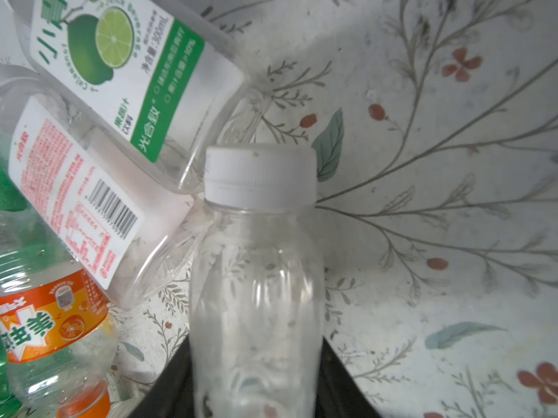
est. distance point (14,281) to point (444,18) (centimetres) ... 25.1
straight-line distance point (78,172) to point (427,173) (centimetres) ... 16.4
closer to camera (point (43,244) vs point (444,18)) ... point (444,18)
